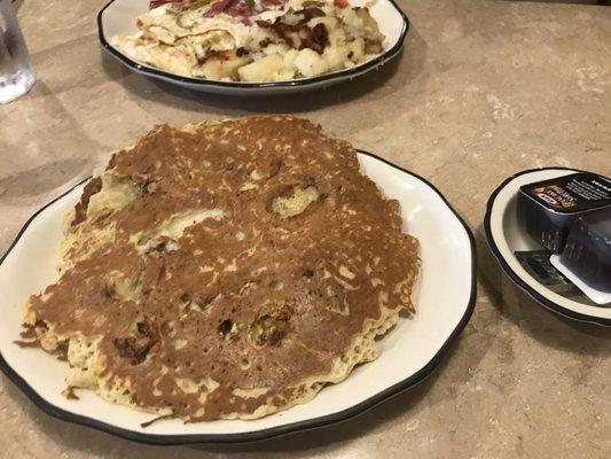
Is pixel [139, 277] further away from the camera than pixel [351, 31]?
1: No
2: Yes
=> 1
Need depth of the banana walnut pancake at [226, 271] from the camera.
1: 647 millimeters
2: 339 millimeters
=> 1
What's the camera depth reading for the white ceramic plate at [522, 240]?
1: 404 millimeters
2: 723 millimeters
=> 2
